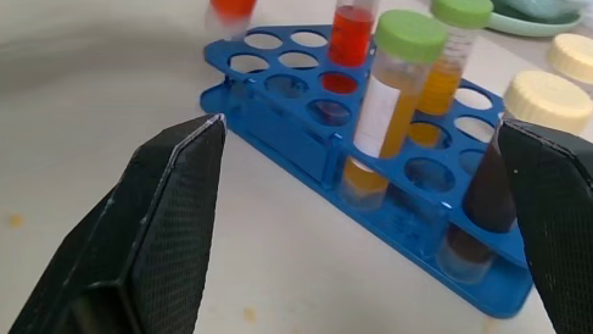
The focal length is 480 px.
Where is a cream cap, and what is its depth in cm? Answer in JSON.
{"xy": [542, 98], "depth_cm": 19.4}
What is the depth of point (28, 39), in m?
0.366
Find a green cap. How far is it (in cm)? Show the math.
Location: (409, 35)
Endpoints: (377, 24), (442, 48)
Size in the image = √((442 - 377)² + (48 - 24)²) = 69 px
True size ≈ 3.2 cm
Distance from the camera = focal length · true size / size in the image = 480 · 3.2 / 69 = 22.3 cm
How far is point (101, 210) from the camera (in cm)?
6.4
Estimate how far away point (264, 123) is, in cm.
30.5
